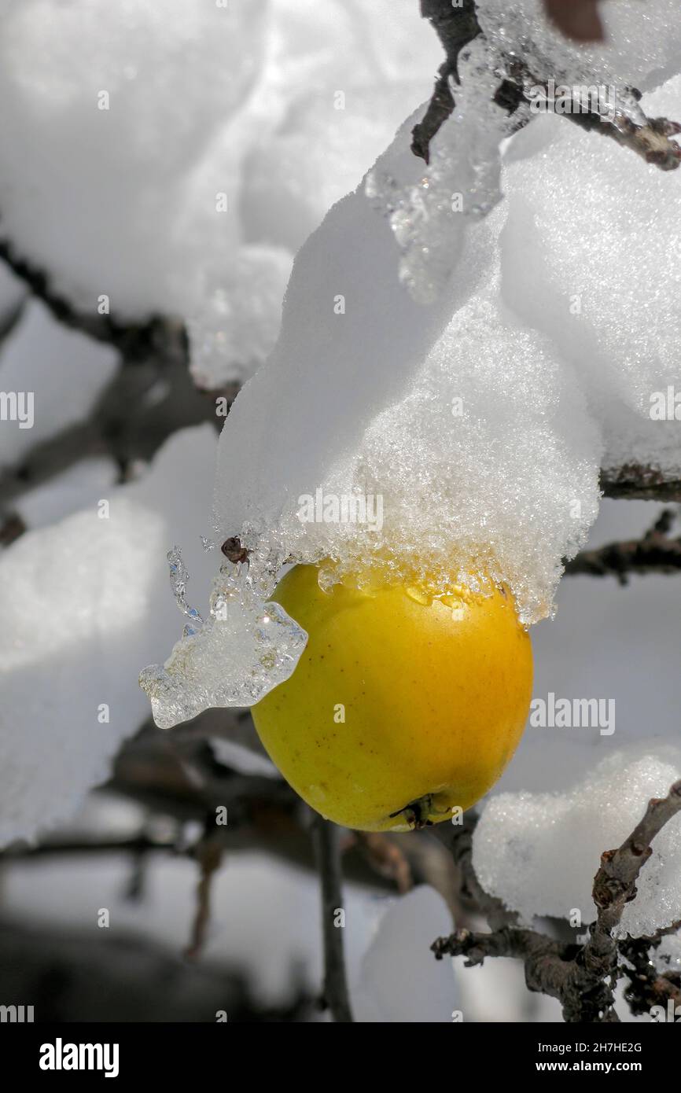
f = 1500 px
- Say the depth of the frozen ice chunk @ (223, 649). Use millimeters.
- ~355 mm.
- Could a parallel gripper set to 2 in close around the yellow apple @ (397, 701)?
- Nope.
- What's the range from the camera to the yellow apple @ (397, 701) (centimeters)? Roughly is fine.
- ~34 cm.
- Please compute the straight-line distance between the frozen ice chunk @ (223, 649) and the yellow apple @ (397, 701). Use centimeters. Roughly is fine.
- ~4 cm.
